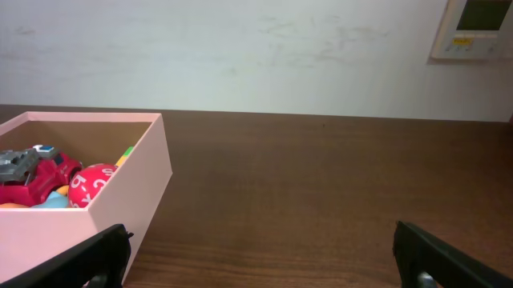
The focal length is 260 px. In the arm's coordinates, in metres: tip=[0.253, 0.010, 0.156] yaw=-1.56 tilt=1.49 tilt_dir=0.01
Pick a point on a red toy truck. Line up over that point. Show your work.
Red toy truck: at (38, 169)
Spot straight below the gripper: below the picture
Error right in the picture ≈ -0.253 m
Error up in the picture ≈ 0.181 m
Picture right, in the arm's axes = (cos(yaw), sin(yaw)) = (cos(-1.56), sin(-1.56)) = (0.011, -1.000)
Picture up, in the arm's axes = (-sin(yaw), cos(yaw)) = (1.000, 0.011)
Move = error right · picture right + error up · picture up = -0.253 · (0.011, -1.000) + 0.181 · (1.000, 0.011) = (0.178, 0.255) m
Target = tip + move = (0.253, 0.010) + (0.178, 0.255) = (0.431, 0.265) m
Distance to move = √(0.178² + 0.255²) = 0.311 m
Already lined up (within 0.02 m)? 0.311 ≥ 0.02, so no
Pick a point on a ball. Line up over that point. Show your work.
Ball: at (88, 183)
Spot straight below the gripper: below the picture
Error right in the picture ≈ -0.160 m
Error up in the picture ≈ 0.132 m
Picture right, in the arm's axes = (cos(yaw), sin(yaw)) = (cos(-1.56), sin(-1.56)) = (0.011, -1.000)
Picture up, in the arm's axes = (-sin(yaw), cos(yaw)) = (1.000, 0.011)
Move = error right · picture right + error up · picture up = -0.160 · (0.011, -1.000) + 0.132 · (1.000, 0.011) = (0.130, 0.161) m
Target = tip + move = (0.253, 0.010) + (0.130, 0.161) = (0.383, 0.171) m
Distance to move = √(0.130² + 0.161²) = 0.207 m
Already lined up (within 0.02 m)? 0.207 ≥ 0.02, so no
